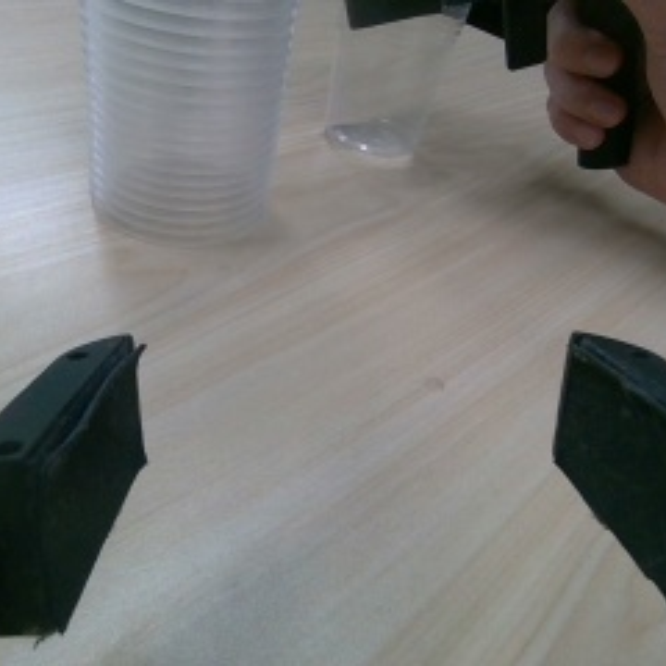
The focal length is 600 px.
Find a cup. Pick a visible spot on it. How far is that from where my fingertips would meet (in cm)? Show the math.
Where the fingertips would meet: at (342, 373), depth ≈ 11.4 cm
Cup: at (187, 56), depth ≈ 18.0 cm
Forward = object depth − fingertip depth = 18.0 − 11.4 = 6.6 cm
Right of the fingertips ≈ -4.1 cm
Down from the fingertips ≈ -9.1 cm
Distance = √(forward² + right² + down²) = √(6.6² + (-4.1)² + (-9.1)²) = 12.0 cm
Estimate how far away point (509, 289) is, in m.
0.242
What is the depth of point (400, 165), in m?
0.307
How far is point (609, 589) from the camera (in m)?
0.152
